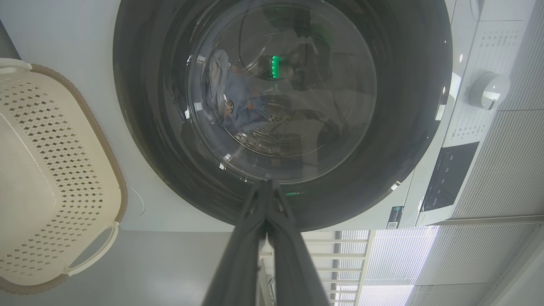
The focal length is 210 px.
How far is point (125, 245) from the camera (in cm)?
57.3
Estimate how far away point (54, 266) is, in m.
0.295
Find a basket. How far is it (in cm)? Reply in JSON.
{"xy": [63, 187], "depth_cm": 39.6}
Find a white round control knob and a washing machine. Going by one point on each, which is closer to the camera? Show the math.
White round control knob: at (490, 88), depth ≈ 29.3 cm
Washing machine: at (321, 88), depth ≈ 34.6 cm
Compare the depths: 29.3 < 34.6
Closer to the camera: white round control knob
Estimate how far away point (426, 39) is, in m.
0.249
